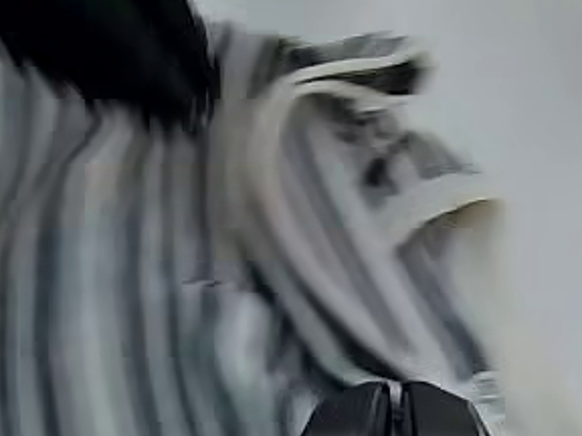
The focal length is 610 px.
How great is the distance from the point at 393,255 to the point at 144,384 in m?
0.09

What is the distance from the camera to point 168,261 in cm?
19.2

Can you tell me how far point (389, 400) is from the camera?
82 mm

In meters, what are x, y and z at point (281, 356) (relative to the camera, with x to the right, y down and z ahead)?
(-0.003, 0.036, 0.164)

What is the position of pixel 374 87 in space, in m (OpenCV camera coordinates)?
(0.037, -0.054, 0.279)

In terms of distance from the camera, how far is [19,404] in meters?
0.14

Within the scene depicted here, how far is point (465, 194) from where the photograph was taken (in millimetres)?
243

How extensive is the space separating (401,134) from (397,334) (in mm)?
116

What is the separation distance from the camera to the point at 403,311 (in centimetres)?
18.3

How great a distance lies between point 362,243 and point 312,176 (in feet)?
0.11

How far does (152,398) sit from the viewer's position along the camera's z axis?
150mm

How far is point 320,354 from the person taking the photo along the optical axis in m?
0.17

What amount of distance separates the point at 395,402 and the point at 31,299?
11.9cm

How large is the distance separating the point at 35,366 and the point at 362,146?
5.72 inches

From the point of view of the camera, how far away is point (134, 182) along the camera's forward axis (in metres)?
0.21

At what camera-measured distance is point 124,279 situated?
7.27 inches

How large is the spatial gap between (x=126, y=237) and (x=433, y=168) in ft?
0.40

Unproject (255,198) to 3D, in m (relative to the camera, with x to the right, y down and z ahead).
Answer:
(-0.011, -0.006, 0.212)
